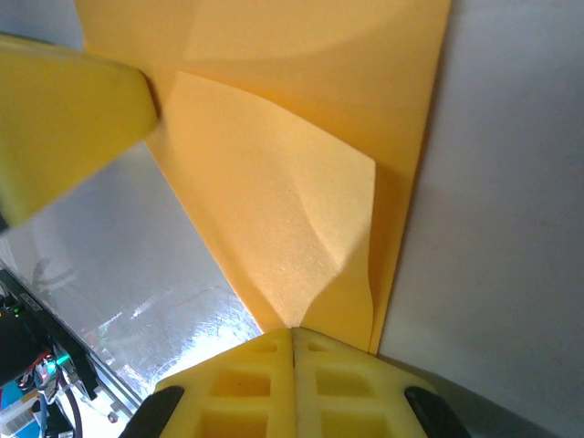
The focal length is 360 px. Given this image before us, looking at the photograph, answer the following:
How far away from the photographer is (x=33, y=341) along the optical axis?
345 millimetres

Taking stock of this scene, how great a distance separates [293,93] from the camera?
0.064m

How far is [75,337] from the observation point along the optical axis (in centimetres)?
30.8

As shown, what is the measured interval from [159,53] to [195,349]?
10.9 cm

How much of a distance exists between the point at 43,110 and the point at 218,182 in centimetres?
3.8

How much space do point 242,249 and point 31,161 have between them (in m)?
0.049

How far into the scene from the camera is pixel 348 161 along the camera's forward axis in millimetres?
62

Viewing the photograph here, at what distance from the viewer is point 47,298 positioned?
1.021 feet

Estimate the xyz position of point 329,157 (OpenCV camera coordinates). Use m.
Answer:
(0.007, -0.011, 0.064)

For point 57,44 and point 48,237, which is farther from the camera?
point 48,237

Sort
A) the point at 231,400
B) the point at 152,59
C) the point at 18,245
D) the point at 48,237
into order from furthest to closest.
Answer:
the point at 18,245, the point at 48,237, the point at 152,59, the point at 231,400

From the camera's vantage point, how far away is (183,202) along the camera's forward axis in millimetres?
101

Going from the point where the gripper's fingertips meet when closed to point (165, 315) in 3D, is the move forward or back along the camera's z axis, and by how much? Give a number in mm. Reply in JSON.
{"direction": "forward", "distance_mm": 53}

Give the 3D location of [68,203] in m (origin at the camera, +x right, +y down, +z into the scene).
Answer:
(-0.104, -0.007, 0.167)

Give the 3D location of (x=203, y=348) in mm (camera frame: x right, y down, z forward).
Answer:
(-33, 49, 136)

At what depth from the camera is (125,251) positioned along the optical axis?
146 mm

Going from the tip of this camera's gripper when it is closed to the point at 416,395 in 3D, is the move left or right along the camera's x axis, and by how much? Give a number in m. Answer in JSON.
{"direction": "right", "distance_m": 0.020}

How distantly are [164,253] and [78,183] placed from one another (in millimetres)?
49

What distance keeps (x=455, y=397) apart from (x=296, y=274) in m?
0.040

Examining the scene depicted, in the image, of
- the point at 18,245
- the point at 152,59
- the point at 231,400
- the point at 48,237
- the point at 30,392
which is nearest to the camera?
the point at 231,400

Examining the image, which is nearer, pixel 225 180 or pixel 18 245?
pixel 225 180

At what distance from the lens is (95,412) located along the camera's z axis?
0.364 m

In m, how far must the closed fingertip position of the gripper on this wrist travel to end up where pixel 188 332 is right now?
0.062

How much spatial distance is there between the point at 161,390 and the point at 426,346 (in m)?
0.050

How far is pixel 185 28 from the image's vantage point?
0.074m

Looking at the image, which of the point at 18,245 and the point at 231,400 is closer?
the point at 231,400

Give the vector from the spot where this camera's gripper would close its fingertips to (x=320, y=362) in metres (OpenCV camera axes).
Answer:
(0.005, -0.005, -0.022)
